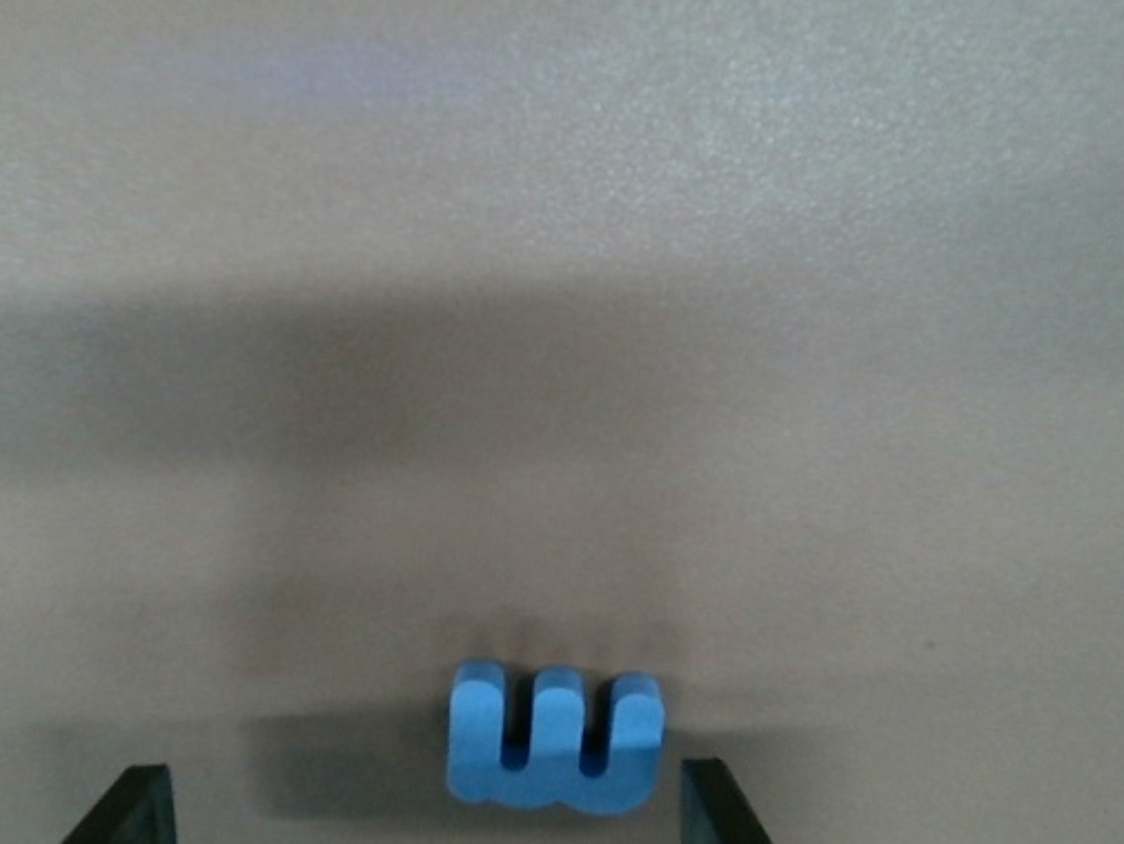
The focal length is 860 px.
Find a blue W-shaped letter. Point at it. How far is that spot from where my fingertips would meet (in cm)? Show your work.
Where the fingertips would meet: at (429, 773), depth ≈ 16.4 cm
Blue W-shaped letter: at (555, 738), depth ≈ 14.8 cm
Forward = object depth - fingertip depth = 14.8 - 16.4 = -1.6 cm
Right of the fingertips ≈ 2.3 cm
Down from the fingertips ≈ -1.2 cm
Total distance = √(forward² + right² + down²) = √((-1.6)² + 2.3² + (-1.2)²) = 3.0 cm
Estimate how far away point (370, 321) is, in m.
0.141
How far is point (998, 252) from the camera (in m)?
0.131
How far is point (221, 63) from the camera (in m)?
0.132
